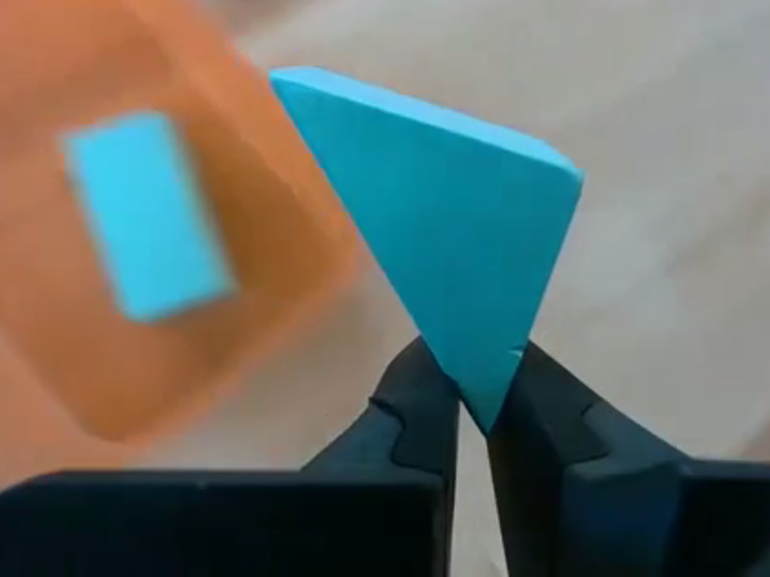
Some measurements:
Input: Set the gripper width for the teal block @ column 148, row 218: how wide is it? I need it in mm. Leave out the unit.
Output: 34
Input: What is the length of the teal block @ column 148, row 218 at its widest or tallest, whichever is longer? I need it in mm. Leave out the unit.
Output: 62
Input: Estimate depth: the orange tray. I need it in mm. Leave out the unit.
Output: 199
